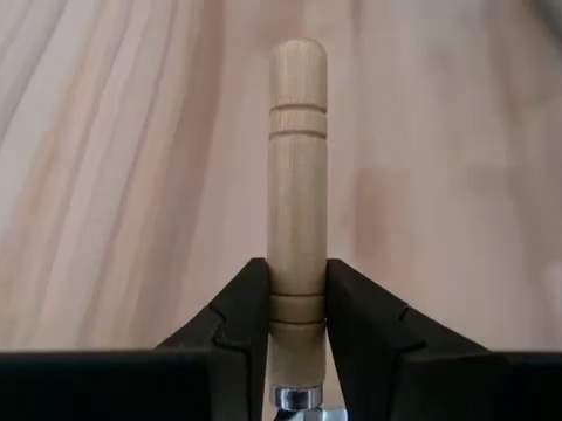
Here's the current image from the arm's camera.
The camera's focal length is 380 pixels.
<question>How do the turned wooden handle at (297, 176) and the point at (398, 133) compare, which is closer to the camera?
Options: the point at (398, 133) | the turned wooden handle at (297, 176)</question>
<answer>the turned wooden handle at (297, 176)</answer>
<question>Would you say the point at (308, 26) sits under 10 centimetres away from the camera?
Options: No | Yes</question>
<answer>No</answer>
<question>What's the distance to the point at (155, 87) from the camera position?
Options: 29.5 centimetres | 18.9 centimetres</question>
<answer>29.5 centimetres</answer>
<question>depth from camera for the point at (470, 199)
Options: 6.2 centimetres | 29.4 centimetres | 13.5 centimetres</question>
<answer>29.4 centimetres</answer>
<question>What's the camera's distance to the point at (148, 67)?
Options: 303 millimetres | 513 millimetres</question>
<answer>303 millimetres</answer>
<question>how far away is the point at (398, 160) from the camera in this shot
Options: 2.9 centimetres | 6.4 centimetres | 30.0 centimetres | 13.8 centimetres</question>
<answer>30.0 centimetres</answer>
